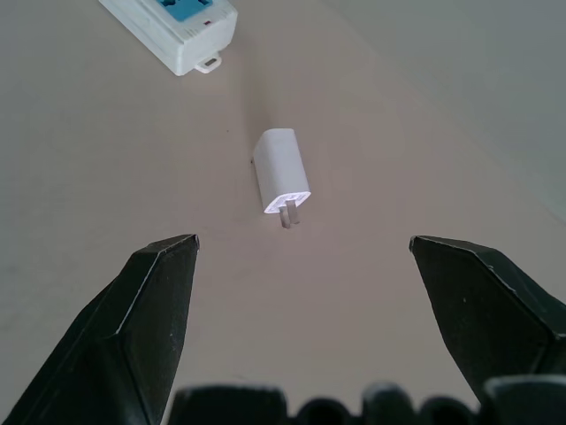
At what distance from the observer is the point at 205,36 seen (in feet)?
0.81

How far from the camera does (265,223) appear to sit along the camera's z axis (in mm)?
262

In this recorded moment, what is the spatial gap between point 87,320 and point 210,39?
244 millimetres

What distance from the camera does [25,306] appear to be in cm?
19.3

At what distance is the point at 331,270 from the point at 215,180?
0.368ft

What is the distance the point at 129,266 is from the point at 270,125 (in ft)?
0.78

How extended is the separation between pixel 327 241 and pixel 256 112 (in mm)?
121

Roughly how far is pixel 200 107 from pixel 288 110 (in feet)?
0.26

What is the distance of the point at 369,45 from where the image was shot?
37.7cm

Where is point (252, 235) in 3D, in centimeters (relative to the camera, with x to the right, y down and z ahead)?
(-1.9, 1.7, 25.6)

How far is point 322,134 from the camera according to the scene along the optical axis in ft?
1.02

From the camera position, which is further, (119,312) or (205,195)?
(205,195)

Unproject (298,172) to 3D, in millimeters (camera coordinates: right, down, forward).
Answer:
(13, -26, 229)

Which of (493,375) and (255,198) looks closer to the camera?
(493,375)

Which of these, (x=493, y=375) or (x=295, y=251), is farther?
(x=295, y=251)

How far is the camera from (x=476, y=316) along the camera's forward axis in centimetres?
7.3

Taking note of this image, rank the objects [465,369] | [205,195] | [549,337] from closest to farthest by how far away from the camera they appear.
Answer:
[549,337] → [465,369] → [205,195]

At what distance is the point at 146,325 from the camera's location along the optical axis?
0.07 m

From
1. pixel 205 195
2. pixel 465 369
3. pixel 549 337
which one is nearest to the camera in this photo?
pixel 549 337

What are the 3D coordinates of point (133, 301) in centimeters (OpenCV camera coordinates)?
(-2.6, 1.6, 6.3)

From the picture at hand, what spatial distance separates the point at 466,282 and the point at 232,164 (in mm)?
212

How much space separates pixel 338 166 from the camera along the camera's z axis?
0.31 metres

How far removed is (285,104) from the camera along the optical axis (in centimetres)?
30.5
